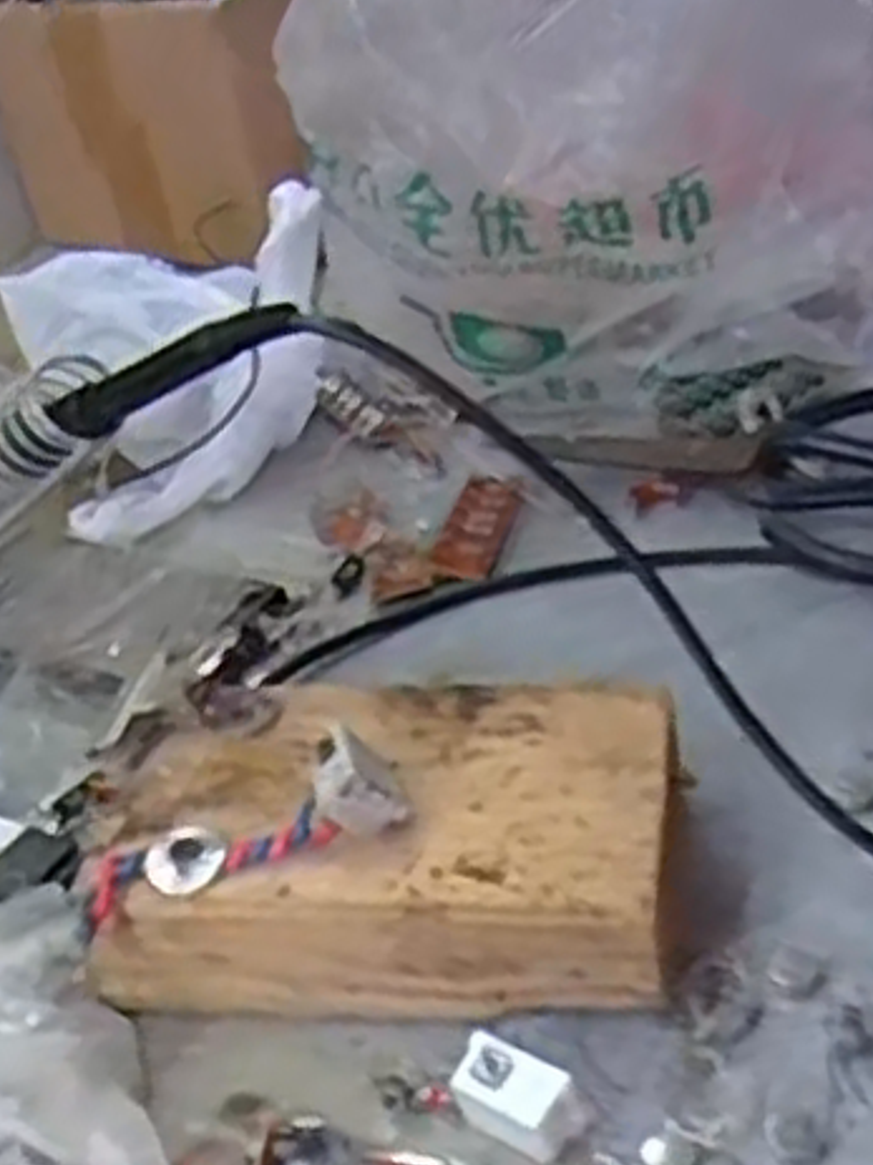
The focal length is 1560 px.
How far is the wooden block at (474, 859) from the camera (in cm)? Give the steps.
Endpoints: (106, 841), (668, 848)
Actual size ≈ 14.6 cm
Size in pixels = √((668 − 106)² + (848 − 841)²) = 562 px
Depth = focal length × actual size / size in pixels = 1560 × 14.6 / 562 = 40.5 cm
